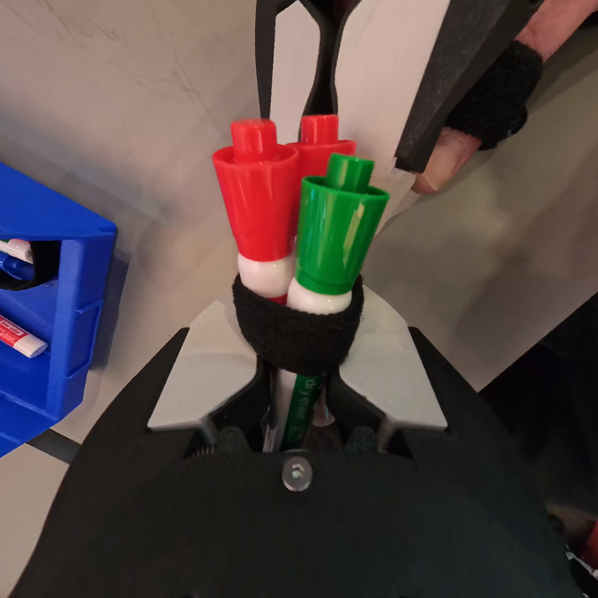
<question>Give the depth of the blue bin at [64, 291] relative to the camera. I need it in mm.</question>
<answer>Somewhere near 178 mm.</answer>
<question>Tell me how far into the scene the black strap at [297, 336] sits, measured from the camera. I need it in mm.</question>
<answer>Roughly 64 mm from the viewpoint.</answer>
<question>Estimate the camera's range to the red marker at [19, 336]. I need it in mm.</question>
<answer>That's 253 mm.</answer>
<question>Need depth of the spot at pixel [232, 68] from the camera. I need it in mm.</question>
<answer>157 mm from the camera.</answer>
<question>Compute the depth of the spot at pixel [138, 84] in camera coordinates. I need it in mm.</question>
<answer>167 mm or so.</answer>
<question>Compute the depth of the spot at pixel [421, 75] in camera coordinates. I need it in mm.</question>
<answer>About 57 mm.</answer>
